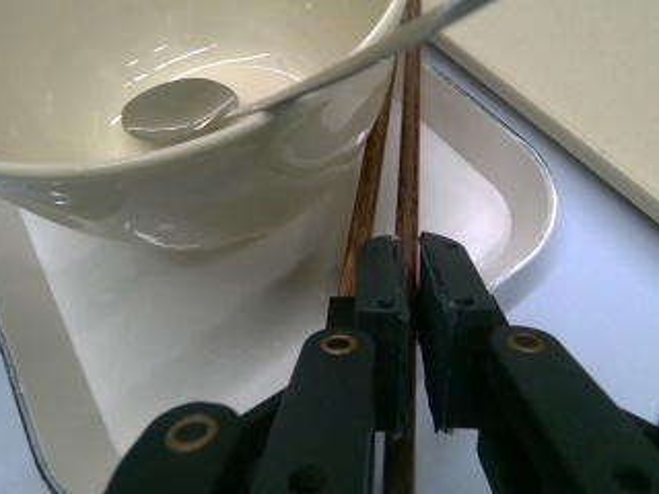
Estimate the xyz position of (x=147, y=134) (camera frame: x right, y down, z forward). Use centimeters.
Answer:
(-5.6, -3.4, 14.1)

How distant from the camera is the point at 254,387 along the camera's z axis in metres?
0.122

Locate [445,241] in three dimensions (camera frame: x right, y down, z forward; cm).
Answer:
(2.6, -0.1, 9.8)

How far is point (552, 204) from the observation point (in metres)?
0.122

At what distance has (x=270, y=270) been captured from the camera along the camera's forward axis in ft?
0.455

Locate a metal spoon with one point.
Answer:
[180,106]

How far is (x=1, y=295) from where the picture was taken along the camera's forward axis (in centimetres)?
13.9

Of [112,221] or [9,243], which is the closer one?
[112,221]

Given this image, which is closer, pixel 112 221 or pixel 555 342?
pixel 555 342

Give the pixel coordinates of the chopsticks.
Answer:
(404, 155)

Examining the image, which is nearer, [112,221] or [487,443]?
[487,443]

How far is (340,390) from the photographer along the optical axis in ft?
0.199

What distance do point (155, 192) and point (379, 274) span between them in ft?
0.146

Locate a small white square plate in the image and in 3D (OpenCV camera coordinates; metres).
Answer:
(480,180), at (0.051, -0.022, 0.146)

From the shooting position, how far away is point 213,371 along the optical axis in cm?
12.6

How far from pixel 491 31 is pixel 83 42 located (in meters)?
0.151

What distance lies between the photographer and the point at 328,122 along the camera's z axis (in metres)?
0.093

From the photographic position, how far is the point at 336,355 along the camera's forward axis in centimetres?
6.9

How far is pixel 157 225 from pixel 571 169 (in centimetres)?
13.0

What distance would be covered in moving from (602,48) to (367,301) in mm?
163
